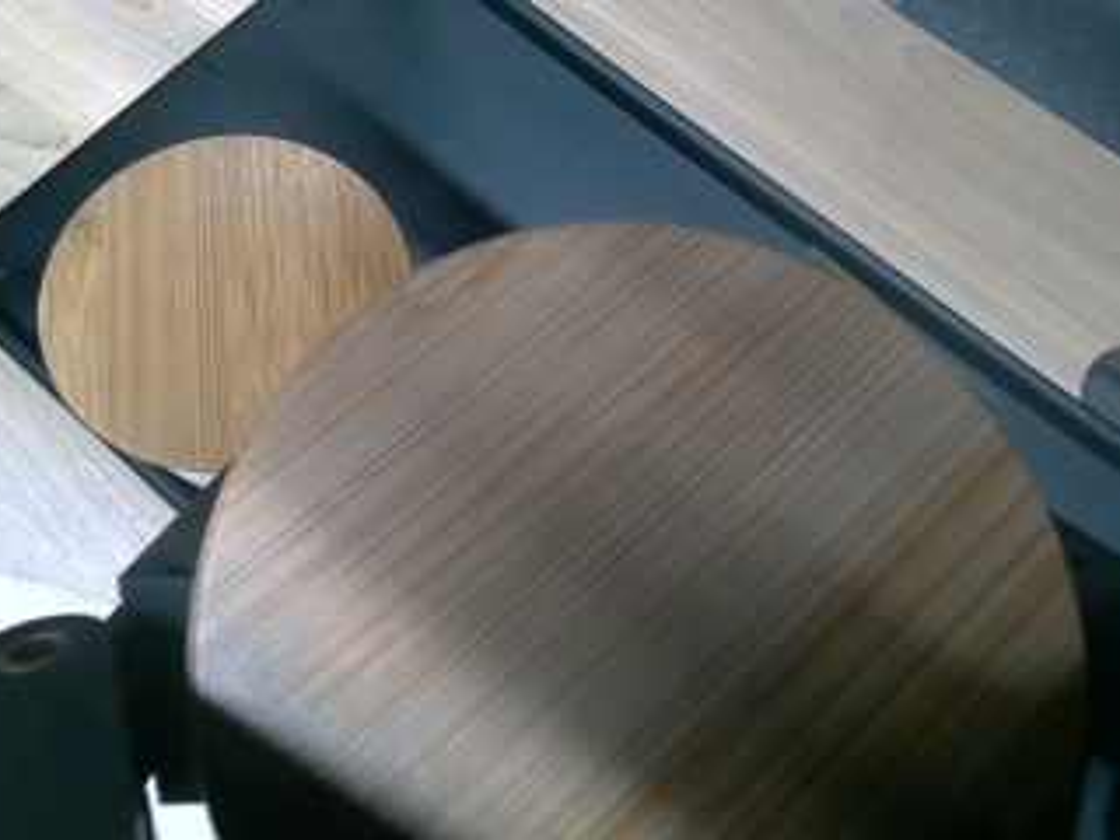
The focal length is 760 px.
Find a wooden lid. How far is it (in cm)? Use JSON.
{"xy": [635, 579], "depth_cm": 6.6}
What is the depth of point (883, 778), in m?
0.061
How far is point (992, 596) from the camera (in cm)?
6.6
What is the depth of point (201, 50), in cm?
25.3
